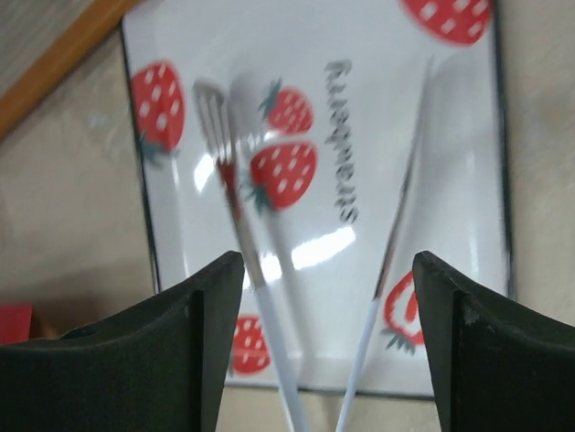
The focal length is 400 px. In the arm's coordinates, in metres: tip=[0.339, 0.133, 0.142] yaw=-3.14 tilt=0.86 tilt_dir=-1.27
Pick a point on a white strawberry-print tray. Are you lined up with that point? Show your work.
White strawberry-print tray: pixel (450, 130)
Going straight down, the gripper lands at: (392, 225)
Offset right in the image ≈ 0.037 m
Offset up in the image ≈ 0.062 m
Image right, in the arm's axes = (cos(yaw), sin(yaw)) = (cos(-3.14), sin(-3.14)) = (-1.000, -0.002)
Image up, in the arm's axes = (-sin(yaw), cos(yaw)) = (0.002, -1.000)
Move = offset right · image right + offset up · image up = 0.037 · (-1.000, -0.002) + 0.062 · (0.002, -1.000) = (-0.037, -0.062) m
Goal = tip + move = (0.339, 0.133) + (-0.037, -0.062) = (0.302, 0.071) m
Distance to move = √((-0.037)² + (-0.062)²) = 0.072 m
Lined up (within 0.02 m)? 0.072 ≥ 0.02, so no
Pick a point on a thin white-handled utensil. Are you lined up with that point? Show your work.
Thin white-handled utensil: pixel (401, 203)
Going straight down, the gripper lands at: (392, 225)
Offset right in the image ≈ 0.006 m
Offset up in the image ≈ 0.014 m
Image right, in the arm's axes = (cos(yaw), sin(yaw)) = (cos(-3.14), sin(-3.14)) = (-1.000, -0.002)
Image up, in the arm's axes = (-sin(yaw), cos(yaw)) = (0.002, -1.000)
Move = offset right · image right + offset up · image up = 0.006 · (-1.000, -0.002) + 0.014 · (0.002, -1.000) = (-0.006, -0.014) m
Goal = tip + move = (0.339, 0.133) + (-0.006, -0.014) = (0.333, 0.119) m
Distance to move = √((-0.006)² + (-0.014)²) = 0.015 m
Lined up (within 0.02 m)? 0.015 < 0.02, so yes
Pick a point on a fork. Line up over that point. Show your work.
Fork: pixel (231, 176)
Going straight down, the gripper lands at: (392, 225)
Offset right in the image ≈ -0.122 m
Offset up in the image ≈ 0.034 m
Image right, in the arm's axes = (cos(yaw), sin(yaw)) = (cos(-3.14), sin(-3.14)) = (-1.000, -0.002)
Image up, in the arm's axes = (-sin(yaw), cos(yaw)) = (0.002, -1.000)
Move = offset right · image right + offset up · image up = -0.122 · (-1.000, -0.002) + 0.034 · (0.002, -1.000) = (0.122, -0.034) m
Goal = tip + move = (0.339, 0.133) + (0.122, -0.034) = (0.461, 0.099) m
Distance to move = √(0.122² + (-0.034)²) = 0.127 m
Lined up to begin with (within 0.02 m)? 0.127 ≥ 0.02, so no
